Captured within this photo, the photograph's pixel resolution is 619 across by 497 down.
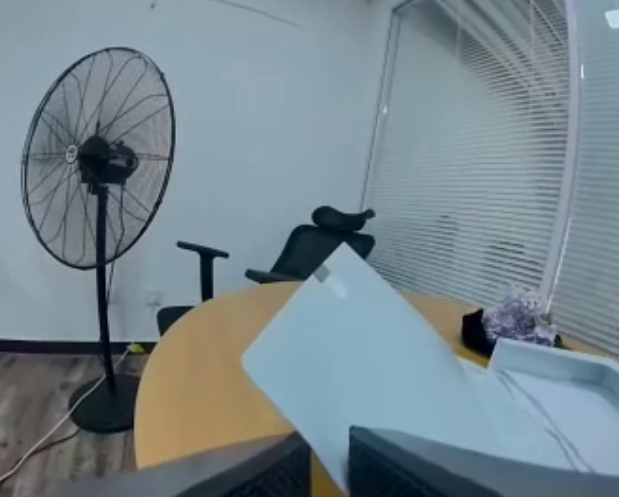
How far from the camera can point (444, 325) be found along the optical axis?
54.0cm

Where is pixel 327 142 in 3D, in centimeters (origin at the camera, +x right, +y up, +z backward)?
(10.1, 62.9, -166.7)

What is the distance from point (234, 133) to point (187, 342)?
142.0cm

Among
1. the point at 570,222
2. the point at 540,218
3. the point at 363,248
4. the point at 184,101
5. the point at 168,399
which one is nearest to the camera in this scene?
the point at 168,399

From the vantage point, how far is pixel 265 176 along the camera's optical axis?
158.8 centimetres

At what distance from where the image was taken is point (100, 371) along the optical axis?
125.0 cm

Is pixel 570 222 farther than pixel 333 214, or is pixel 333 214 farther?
pixel 333 214

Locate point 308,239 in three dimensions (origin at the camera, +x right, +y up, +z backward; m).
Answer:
(-0.006, 0.050, -1.492)

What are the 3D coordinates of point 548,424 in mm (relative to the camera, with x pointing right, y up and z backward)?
(273, -193, -222)

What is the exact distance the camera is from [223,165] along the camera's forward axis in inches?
59.71

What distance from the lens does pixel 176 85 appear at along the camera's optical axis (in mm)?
1393

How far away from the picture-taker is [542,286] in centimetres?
71.7

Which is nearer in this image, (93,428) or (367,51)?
(93,428)

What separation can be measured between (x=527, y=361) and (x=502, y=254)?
675 mm

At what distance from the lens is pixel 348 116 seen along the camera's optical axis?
168.7 centimetres

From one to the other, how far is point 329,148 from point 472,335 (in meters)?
1.448

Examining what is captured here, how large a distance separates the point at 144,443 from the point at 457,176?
1.275m

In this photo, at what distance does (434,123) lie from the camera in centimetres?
124.6

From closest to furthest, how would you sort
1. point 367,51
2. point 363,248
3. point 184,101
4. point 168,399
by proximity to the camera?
1. point 168,399
2. point 363,248
3. point 184,101
4. point 367,51

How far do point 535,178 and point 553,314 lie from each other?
45.7 centimetres

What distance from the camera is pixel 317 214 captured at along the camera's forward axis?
5.018 feet

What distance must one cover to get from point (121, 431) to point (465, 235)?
62.32 inches

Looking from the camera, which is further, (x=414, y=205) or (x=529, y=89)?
(x=414, y=205)
